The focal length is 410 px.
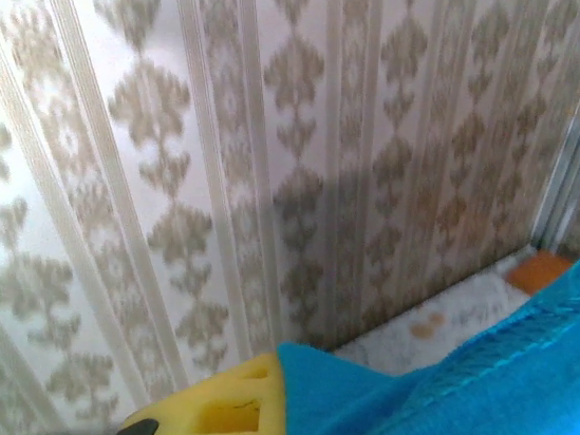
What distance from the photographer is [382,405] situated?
6.7cm

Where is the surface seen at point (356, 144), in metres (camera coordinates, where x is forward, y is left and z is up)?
(0.486, -0.078, 0.086)

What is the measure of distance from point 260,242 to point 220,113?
6.41 inches

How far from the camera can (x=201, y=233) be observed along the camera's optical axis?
17.01 inches

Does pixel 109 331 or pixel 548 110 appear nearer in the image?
pixel 109 331

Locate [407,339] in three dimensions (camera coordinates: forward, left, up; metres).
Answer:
(0.658, -0.187, -0.195)

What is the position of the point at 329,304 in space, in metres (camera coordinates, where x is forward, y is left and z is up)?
(0.606, -0.057, -0.128)

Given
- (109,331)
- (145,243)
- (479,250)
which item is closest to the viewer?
(145,243)

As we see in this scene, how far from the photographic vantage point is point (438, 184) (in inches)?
23.86

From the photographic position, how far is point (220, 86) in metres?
0.367

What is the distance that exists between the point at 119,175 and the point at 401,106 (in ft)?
1.078

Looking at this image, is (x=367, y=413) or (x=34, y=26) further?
(x=34, y=26)

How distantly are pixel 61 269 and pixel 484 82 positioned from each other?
1.807 ft

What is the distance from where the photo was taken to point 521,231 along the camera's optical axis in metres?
0.824

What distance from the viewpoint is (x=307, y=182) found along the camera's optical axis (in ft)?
1.559

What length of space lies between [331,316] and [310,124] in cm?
31.1

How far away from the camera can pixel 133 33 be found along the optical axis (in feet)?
1.023

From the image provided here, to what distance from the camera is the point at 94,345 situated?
0.428 meters

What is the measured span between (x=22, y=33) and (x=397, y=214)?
477 millimetres

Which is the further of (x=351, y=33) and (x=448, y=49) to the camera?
(x=448, y=49)

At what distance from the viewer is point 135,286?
421 mm

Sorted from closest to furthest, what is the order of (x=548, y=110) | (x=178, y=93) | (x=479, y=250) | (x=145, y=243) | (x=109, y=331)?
1. (x=178, y=93)
2. (x=145, y=243)
3. (x=109, y=331)
4. (x=548, y=110)
5. (x=479, y=250)

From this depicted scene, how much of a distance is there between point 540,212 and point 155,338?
2.484ft
